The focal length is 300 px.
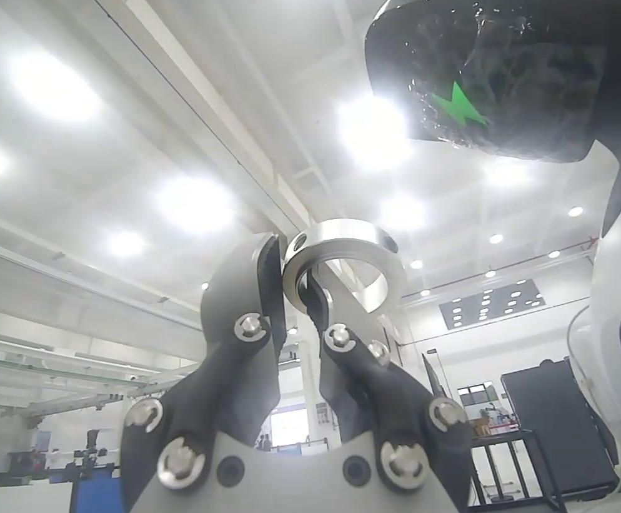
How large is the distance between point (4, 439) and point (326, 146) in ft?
20.65

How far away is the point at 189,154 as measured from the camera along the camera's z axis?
11.931 feet

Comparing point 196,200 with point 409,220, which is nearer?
point 196,200

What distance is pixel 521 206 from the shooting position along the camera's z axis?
16.320 feet

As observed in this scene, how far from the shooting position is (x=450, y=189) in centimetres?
462.5

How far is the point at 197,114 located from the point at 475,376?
20.043 ft

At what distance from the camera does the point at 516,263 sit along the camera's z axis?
6207 millimetres

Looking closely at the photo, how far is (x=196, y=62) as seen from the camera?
117.11 inches

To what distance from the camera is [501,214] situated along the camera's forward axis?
5132 mm

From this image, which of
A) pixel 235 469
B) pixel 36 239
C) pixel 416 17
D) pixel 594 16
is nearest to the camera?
pixel 235 469

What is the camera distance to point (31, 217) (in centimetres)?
346.7

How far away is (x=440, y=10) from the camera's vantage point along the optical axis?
23.2 cm

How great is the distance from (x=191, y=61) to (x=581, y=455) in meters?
6.24

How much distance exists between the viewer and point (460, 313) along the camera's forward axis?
659.4 centimetres

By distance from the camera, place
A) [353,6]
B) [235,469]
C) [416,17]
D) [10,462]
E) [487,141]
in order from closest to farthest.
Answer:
[235,469], [416,17], [487,141], [353,6], [10,462]

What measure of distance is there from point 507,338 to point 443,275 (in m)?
1.68

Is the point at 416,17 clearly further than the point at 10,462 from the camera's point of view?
No

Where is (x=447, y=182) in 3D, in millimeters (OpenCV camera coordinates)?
(2037, -1099, 4503)

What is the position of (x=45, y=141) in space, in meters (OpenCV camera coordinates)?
(-2.902, -1.266, 3.052)

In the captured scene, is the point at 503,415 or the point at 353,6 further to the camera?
the point at 503,415

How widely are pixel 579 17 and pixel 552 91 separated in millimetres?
46

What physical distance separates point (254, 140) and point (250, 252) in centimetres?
396.3

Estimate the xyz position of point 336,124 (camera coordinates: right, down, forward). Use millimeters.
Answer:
(314, -1595, 3661)
